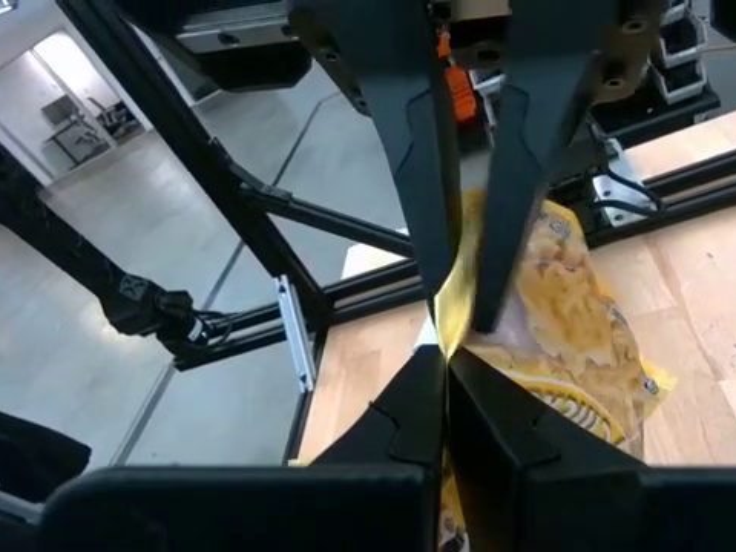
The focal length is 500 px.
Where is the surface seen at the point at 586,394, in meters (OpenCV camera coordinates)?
(0.051, 0.028, 0.112)

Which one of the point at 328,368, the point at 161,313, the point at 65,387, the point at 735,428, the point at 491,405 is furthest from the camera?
the point at 65,387

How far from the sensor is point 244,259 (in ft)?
9.826

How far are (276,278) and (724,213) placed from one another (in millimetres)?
530

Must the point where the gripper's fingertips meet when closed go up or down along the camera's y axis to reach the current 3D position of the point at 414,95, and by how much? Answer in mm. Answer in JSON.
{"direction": "up", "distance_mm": 60}

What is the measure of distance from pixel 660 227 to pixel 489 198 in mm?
532

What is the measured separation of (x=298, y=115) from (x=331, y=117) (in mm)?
452

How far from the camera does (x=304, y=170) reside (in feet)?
12.171

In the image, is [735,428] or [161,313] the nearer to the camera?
[735,428]

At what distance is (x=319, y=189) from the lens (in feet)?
10.866

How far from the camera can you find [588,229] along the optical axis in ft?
1.859

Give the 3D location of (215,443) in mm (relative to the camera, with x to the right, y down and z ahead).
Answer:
(-576, 638, 1893)

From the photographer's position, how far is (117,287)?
2.347 feet

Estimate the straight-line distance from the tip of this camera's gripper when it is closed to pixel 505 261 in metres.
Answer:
0.027

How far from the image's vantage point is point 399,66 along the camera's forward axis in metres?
0.112

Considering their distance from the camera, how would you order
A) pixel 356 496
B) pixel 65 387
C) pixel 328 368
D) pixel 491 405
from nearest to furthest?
pixel 356 496 < pixel 491 405 < pixel 328 368 < pixel 65 387

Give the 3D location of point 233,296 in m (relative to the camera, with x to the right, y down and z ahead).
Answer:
(-0.726, 0.114, 2.728)

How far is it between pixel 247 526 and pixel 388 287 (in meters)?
0.653

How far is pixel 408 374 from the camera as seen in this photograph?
86mm

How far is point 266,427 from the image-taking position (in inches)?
71.92

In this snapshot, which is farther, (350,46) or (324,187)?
(324,187)

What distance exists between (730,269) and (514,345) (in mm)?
477

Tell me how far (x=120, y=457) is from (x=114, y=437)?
0.163 m

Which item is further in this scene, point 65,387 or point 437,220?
point 65,387

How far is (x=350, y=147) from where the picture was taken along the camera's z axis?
3.632 metres

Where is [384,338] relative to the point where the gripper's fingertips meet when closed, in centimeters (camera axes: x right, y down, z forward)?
(0.6, 6.1, 52.6)

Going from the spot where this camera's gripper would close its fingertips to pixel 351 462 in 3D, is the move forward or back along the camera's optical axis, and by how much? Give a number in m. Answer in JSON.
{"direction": "back", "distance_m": 0.051}
